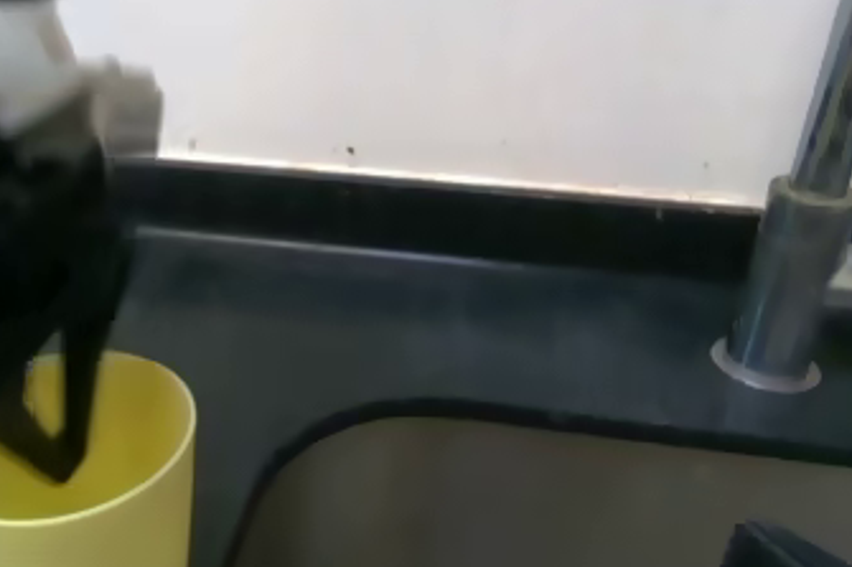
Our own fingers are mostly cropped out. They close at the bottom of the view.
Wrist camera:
Query: Work out how far the shiny metal tap located at (850, 72) is from the camera's viewpoint. [cm] Number only.
Result: 33.3
Query: Find the left/right offset of the shiny metal tap located at (850, 72) relative to the tips of the gripper. [cm]
Result: right 21.1
